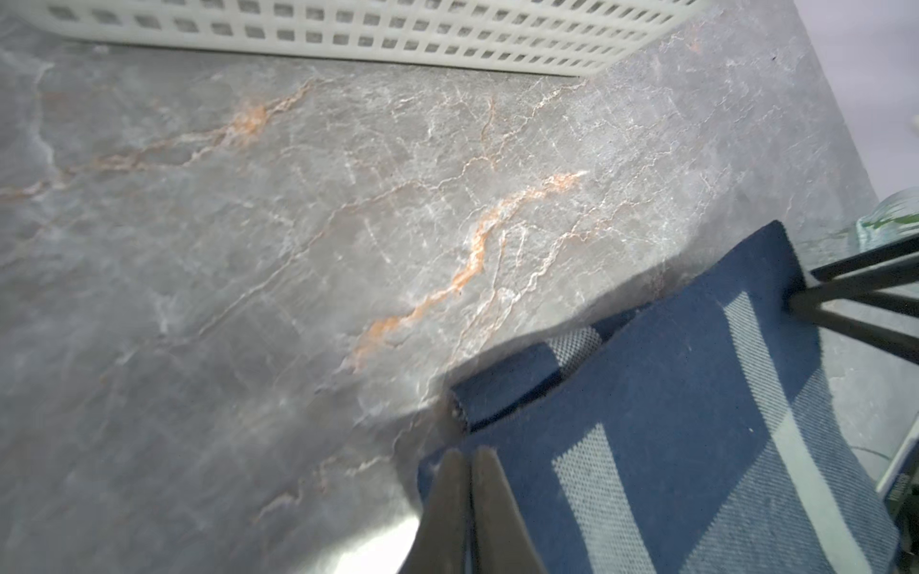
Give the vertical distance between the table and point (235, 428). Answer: It's 0.0 cm up.
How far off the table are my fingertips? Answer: The tips are 4.7 cm up.
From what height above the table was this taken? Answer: It's 14.3 cm up.
